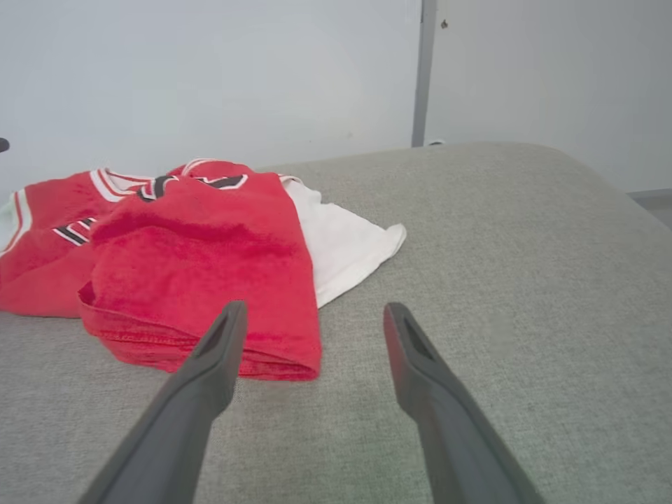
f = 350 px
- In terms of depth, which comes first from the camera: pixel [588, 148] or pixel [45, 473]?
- Pixel [45, 473].
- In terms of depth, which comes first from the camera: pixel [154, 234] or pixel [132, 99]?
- Pixel [154, 234].
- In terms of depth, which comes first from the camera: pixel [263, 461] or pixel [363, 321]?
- Pixel [263, 461].
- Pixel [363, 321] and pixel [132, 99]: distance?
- approx 18.9 in
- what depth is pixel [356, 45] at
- It's about 18.7 in away.
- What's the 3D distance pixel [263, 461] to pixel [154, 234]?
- Just about 5.5 in.
